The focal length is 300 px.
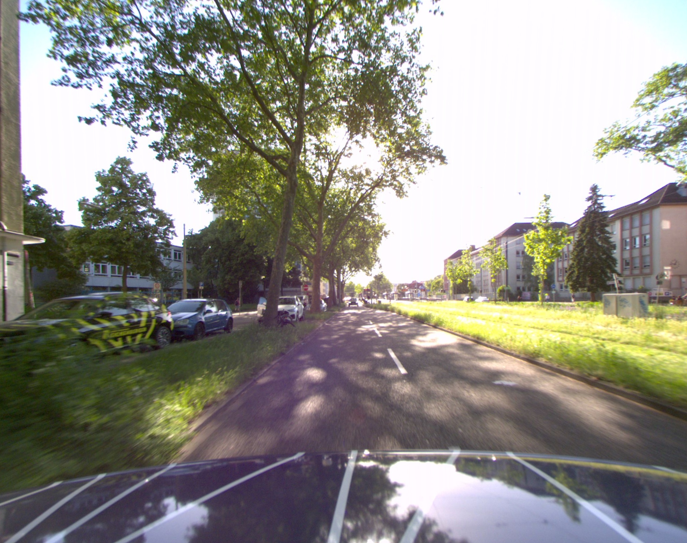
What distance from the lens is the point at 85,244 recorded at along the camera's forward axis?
79.2 ft

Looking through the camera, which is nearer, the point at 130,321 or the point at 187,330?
the point at 130,321

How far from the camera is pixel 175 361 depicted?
652cm

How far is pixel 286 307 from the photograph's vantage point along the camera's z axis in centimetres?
1710

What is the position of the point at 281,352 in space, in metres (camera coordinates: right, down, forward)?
(-1.63, 2.14, 7.83)

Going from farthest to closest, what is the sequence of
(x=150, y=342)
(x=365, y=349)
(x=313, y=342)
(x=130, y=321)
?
(x=313, y=342) → (x=365, y=349) → (x=150, y=342) → (x=130, y=321)

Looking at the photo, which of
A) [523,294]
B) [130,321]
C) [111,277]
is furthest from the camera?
[523,294]

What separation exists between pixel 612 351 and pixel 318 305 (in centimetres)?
1950

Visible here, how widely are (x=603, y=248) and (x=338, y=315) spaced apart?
4261 cm

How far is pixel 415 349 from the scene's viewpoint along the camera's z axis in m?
9.06

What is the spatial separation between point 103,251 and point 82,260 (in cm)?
294

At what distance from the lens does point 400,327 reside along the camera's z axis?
1585cm

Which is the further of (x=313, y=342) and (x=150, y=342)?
(x=313, y=342)

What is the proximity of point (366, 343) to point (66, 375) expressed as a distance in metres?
8.63

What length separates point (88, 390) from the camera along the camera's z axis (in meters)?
2.36

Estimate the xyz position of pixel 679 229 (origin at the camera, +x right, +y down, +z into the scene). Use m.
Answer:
(48.65, -5.99, 42.58)

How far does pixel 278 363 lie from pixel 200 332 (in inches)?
182

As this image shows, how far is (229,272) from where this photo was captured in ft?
140

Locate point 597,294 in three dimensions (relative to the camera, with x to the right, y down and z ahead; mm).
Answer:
(43057, 3909, 49491)

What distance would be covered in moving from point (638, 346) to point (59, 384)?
11.7 metres

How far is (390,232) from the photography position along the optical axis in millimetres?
38378

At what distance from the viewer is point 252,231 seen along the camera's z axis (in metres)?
27.8
